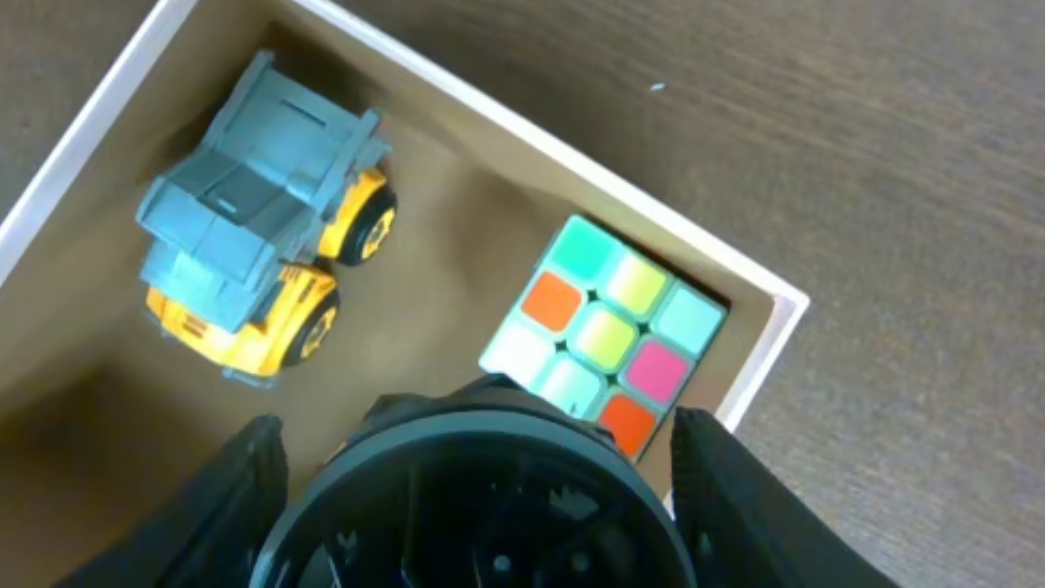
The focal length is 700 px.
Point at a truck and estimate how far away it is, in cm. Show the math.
Location: (273, 204)
Edges: (188, 343), (334, 103)
Size in the image = sqrt((334 - 188)^2 + (343 - 103)^2) = 281 px
Physical size: about 9.3 cm
Depth = focal length * physical size / size in the image = 700 * 9.3 / 281 = 23.2 cm
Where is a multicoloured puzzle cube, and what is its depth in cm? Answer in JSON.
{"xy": [601, 340], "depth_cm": 21.6}
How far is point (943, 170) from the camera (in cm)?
27.4
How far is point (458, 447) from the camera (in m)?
0.078
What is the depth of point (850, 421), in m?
0.262
